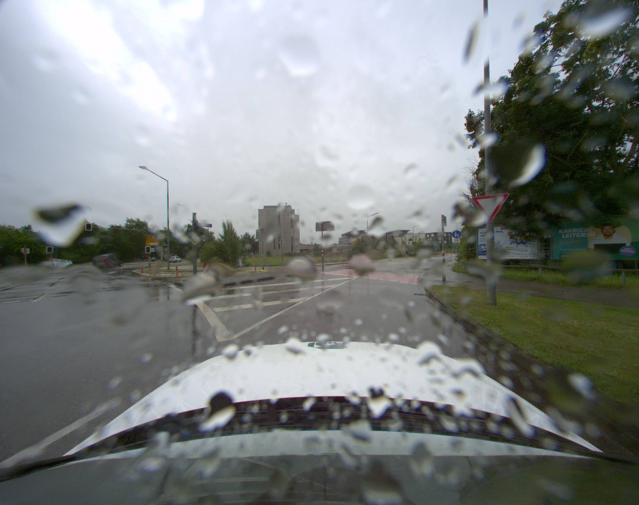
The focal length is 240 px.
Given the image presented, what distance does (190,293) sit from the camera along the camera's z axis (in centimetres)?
1052

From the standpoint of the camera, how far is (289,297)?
8600mm

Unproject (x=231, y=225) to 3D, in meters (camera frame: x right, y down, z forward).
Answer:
(-12.76, -3.54, 32.94)

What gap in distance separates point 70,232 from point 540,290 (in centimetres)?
7914

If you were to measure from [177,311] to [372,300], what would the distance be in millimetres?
8416

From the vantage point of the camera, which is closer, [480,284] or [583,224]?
[480,284]

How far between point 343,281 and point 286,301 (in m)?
6.09

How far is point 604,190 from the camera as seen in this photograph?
13.8m

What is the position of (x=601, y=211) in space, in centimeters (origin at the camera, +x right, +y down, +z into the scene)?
(1855, -264, 1599)

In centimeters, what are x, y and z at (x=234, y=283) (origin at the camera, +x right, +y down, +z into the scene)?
(-431, 153, 1146)

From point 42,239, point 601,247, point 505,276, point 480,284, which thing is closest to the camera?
point 480,284

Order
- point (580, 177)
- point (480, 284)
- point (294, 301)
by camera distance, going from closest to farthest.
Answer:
point (294, 301), point (480, 284), point (580, 177)

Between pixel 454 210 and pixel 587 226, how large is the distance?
15237 millimetres

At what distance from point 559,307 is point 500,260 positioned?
14438 mm

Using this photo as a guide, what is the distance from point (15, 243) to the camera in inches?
1737

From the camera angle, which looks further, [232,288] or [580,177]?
[580,177]

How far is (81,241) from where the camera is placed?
5323cm

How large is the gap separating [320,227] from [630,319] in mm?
17675

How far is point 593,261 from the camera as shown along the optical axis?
1804cm

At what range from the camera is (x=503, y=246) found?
18.1 m

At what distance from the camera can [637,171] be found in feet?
43.5

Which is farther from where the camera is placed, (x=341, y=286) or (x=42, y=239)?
(x=42, y=239)

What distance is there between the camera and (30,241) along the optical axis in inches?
1666
